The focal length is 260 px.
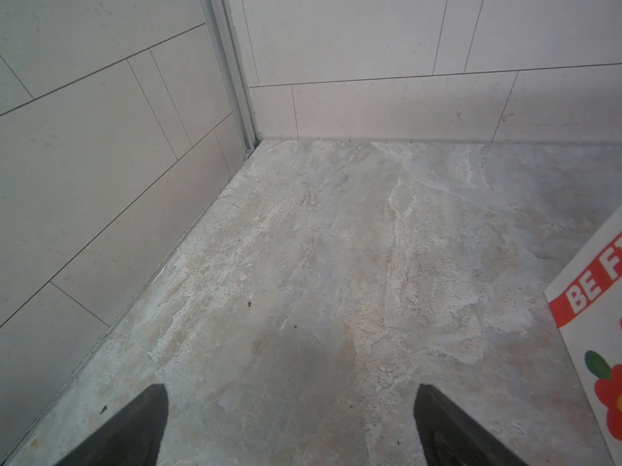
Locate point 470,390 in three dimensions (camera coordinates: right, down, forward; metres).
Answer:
(0.109, 0.101, 0.181)

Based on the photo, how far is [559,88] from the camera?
35.7 centimetres

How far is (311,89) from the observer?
1.454ft

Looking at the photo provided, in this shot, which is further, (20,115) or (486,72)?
(486,72)

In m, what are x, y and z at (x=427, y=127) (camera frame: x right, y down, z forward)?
(0.178, -0.152, 0.427)

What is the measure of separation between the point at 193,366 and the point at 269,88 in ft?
1.388

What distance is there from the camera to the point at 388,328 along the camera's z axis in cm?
21.6

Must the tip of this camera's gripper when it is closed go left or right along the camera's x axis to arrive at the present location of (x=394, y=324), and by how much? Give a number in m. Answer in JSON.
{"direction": "right", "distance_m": 0.077}

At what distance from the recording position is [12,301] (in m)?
0.203

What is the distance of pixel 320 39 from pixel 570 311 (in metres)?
0.410

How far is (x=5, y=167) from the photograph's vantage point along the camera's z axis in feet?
0.630

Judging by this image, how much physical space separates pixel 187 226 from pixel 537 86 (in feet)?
1.639

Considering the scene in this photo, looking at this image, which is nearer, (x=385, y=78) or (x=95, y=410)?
(x=95, y=410)

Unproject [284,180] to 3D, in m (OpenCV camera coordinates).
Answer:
(-0.041, -0.069, 0.380)

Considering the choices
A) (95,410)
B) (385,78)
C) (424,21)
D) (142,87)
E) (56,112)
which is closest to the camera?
(95,410)

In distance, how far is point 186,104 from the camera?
14.28 inches

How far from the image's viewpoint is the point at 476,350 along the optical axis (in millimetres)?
199

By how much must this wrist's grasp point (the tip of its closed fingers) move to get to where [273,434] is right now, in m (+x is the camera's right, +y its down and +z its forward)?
(-0.018, 0.075, 0.082)

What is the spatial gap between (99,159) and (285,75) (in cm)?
30.4

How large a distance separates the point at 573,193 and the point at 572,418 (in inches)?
8.82

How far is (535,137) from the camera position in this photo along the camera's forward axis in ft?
1.245

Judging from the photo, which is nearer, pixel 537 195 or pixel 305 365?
pixel 305 365

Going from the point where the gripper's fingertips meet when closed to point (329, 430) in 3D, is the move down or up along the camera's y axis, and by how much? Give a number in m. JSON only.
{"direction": "down", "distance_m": 0.070}

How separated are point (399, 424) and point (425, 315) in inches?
3.22

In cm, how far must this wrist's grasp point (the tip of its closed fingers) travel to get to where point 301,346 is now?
12.6

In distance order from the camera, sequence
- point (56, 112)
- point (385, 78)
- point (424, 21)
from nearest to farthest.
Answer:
point (56, 112), point (424, 21), point (385, 78)

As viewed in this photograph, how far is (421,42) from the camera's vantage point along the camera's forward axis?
0.366m
